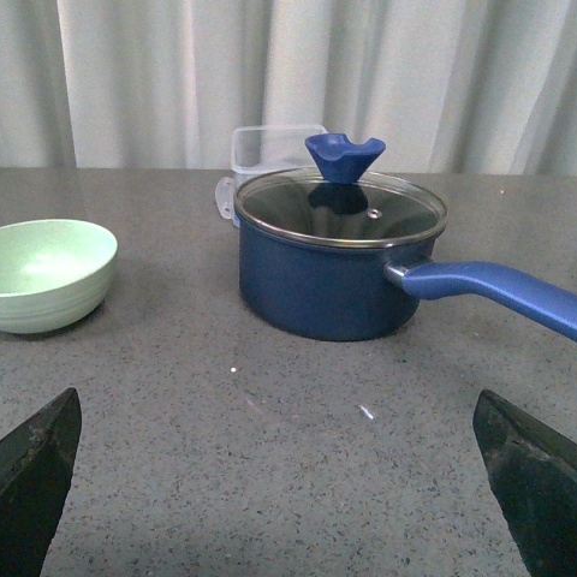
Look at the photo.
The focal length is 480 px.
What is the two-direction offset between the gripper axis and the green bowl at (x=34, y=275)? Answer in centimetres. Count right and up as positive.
[-19, -14]
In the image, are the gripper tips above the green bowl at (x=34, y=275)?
no
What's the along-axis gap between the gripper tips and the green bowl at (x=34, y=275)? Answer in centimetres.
32
